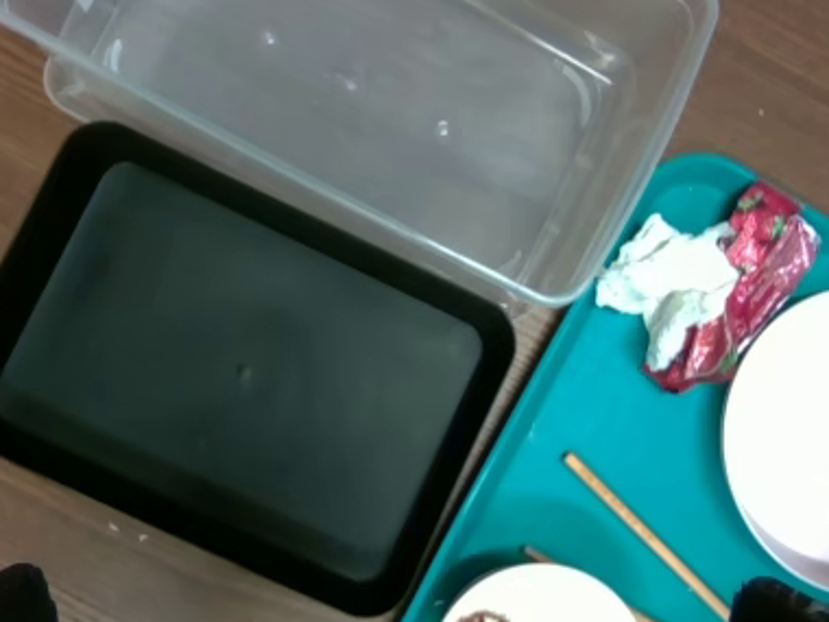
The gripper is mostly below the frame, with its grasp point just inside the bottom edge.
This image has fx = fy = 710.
| lateral correction for the teal tray at (x=594, y=409) | Right. |
